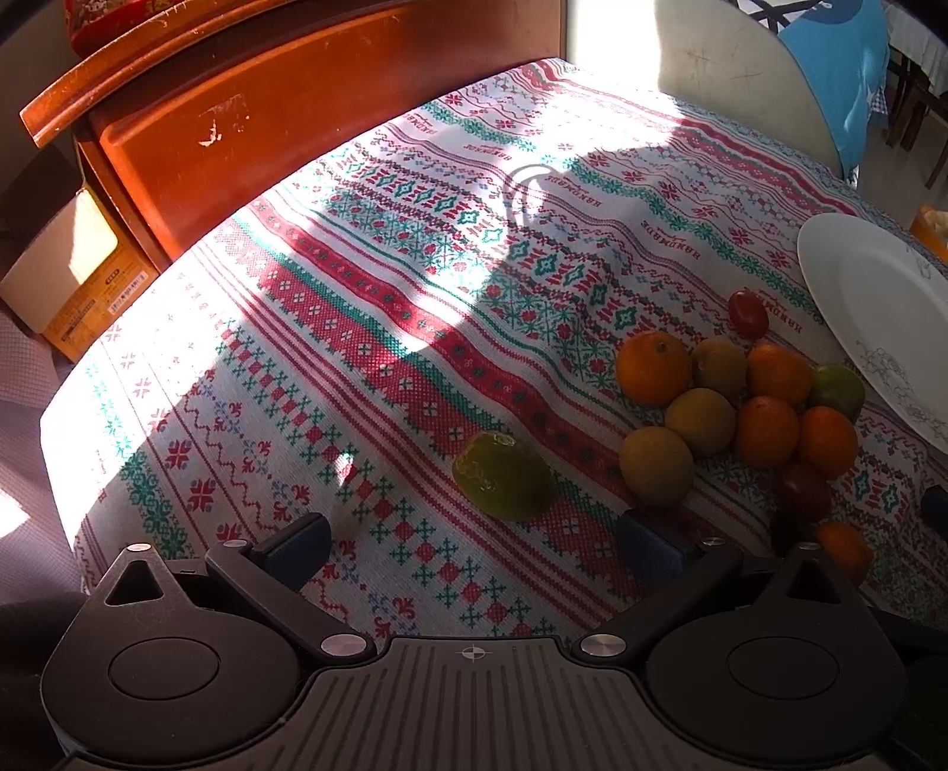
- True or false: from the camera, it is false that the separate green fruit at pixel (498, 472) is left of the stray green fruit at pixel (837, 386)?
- False
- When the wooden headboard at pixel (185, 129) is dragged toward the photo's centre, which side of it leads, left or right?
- Right
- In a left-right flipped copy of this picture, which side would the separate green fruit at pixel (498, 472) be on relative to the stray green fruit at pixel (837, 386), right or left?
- Right
